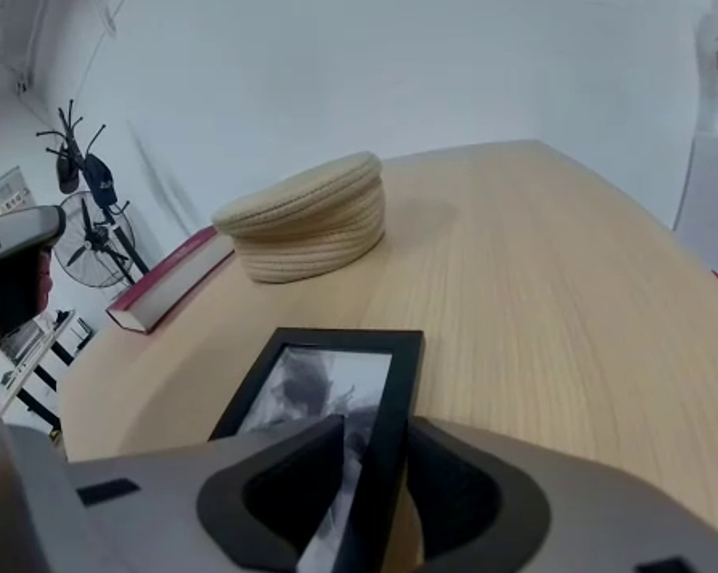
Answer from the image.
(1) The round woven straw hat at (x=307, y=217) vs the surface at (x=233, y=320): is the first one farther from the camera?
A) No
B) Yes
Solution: A
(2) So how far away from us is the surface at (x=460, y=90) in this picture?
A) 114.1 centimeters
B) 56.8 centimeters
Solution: B
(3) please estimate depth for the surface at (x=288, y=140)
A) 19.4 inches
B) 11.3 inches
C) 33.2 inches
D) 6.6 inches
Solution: C
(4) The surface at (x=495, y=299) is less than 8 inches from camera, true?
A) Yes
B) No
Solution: A
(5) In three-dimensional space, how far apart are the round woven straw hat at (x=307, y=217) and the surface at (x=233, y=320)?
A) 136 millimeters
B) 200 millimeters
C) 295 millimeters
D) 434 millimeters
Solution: A
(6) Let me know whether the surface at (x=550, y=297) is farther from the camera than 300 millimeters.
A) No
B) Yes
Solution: A
